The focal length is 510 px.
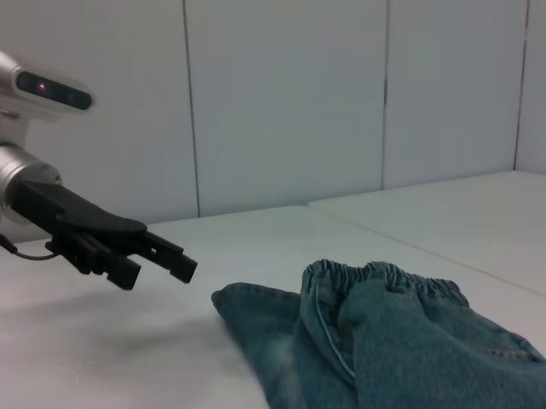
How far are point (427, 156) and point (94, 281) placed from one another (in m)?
0.728

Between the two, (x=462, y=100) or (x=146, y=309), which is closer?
(x=146, y=309)

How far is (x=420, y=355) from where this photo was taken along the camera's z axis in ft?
1.138

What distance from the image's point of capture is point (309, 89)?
0.906m

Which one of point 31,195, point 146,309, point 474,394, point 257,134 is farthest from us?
point 257,134

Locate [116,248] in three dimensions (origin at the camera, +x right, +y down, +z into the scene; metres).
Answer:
(-0.131, 0.034, 0.419)

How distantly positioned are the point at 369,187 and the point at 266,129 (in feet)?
0.850

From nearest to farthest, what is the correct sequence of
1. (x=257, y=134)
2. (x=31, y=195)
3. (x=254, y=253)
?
(x=31, y=195) → (x=254, y=253) → (x=257, y=134)

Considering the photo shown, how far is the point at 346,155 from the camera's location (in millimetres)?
975

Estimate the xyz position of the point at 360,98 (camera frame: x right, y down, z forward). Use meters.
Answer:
(0.152, -0.200, 0.960)

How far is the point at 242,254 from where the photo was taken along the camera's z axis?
2.223 ft

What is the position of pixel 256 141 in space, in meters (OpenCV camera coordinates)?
(-0.038, -0.111, 0.882)

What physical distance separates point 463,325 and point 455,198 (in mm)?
559

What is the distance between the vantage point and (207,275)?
604 millimetres

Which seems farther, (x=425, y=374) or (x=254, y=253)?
(x=254, y=253)

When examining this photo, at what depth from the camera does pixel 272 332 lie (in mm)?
435

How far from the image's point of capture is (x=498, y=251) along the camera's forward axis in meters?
0.667

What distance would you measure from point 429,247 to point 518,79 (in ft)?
2.116

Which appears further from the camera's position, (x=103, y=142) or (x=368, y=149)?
(x=368, y=149)

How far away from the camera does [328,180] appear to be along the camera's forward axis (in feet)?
3.178

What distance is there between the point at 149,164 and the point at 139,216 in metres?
0.085

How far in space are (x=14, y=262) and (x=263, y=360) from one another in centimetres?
41.4

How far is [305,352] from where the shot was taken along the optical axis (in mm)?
394
